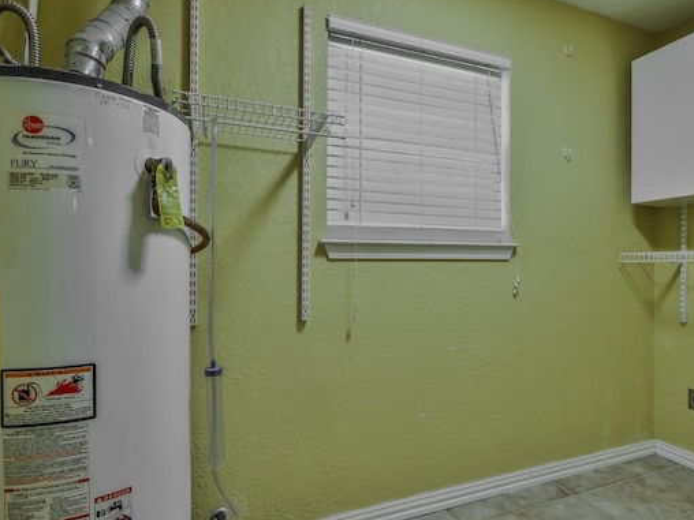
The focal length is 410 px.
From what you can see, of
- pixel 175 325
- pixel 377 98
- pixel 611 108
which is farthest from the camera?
pixel 611 108

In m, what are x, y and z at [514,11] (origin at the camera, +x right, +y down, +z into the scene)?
(0.80, -1.18, 1.89)

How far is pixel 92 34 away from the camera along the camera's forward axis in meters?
1.13

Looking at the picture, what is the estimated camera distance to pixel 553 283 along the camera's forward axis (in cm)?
196

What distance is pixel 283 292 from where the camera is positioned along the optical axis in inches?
61.2

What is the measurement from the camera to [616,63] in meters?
2.11

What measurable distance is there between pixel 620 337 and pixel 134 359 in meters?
2.29

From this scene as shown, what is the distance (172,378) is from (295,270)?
634 mm

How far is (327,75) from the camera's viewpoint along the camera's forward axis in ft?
5.28

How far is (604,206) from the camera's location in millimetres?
2072

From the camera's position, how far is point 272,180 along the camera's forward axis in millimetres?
1542

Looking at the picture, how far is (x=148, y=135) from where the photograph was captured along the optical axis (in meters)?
0.96

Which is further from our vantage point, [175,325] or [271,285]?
[271,285]

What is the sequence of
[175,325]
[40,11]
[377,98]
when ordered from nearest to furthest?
[175,325], [40,11], [377,98]

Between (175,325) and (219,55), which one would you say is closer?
(175,325)

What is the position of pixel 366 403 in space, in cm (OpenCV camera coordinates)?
(9, 59, 165)

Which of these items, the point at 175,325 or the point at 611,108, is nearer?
the point at 175,325

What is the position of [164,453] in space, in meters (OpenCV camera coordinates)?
(-0.43, 0.46, 1.00)

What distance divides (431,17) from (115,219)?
5.06 ft

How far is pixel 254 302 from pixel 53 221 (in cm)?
74

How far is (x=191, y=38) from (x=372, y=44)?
69cm

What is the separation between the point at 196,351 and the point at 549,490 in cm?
171

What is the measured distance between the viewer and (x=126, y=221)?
36.3 inches
